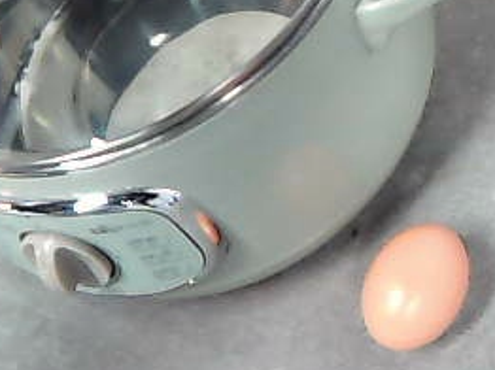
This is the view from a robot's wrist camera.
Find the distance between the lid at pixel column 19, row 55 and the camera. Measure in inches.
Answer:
17.6
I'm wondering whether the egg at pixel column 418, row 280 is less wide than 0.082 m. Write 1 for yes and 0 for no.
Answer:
1
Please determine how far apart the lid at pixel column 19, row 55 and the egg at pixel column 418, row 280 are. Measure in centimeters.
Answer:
24.5
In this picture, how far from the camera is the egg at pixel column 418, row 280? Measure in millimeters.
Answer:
358
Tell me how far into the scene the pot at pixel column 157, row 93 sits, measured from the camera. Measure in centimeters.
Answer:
45.8
